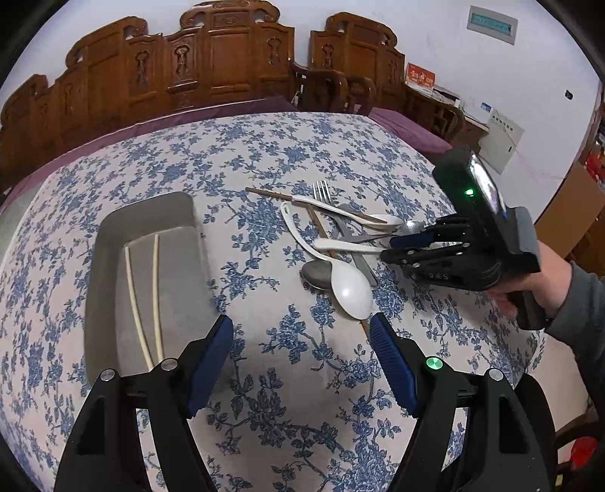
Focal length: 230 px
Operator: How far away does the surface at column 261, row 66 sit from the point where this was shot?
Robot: 905 mm.
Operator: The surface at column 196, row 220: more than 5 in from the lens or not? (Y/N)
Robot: Y.
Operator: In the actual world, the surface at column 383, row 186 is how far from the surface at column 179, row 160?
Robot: roughly 387 mm
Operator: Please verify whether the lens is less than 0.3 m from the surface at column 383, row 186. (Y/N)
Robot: N.
